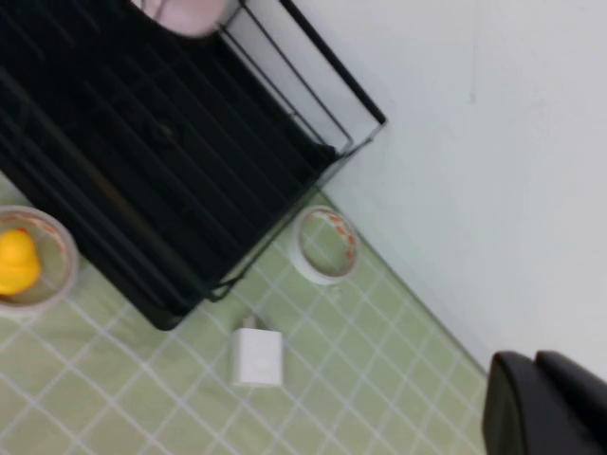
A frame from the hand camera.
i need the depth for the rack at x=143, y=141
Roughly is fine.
55 cm
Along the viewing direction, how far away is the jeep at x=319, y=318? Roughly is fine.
not in frame
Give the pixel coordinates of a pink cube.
not in this picture
